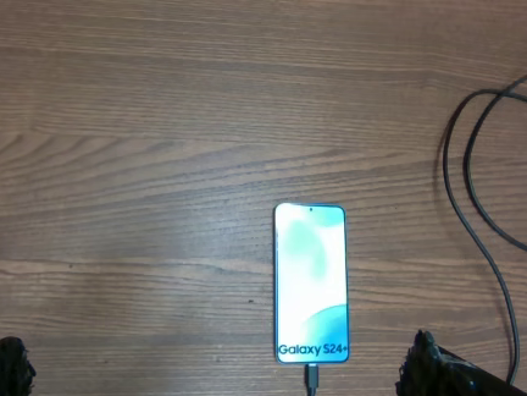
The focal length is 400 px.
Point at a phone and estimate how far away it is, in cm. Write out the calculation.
Location: (310, 234)
Edges: (312, 204), (312, 362)
Size in pixels = 362 - 204 = 158 px
Real size ≈ 15.8 cm
Distance = focal length * real size / size in pixels = 400 * 15.8 / 158 = 40.0 cm
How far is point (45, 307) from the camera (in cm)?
36.8
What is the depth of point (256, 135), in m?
0.424
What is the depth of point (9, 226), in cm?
37.3
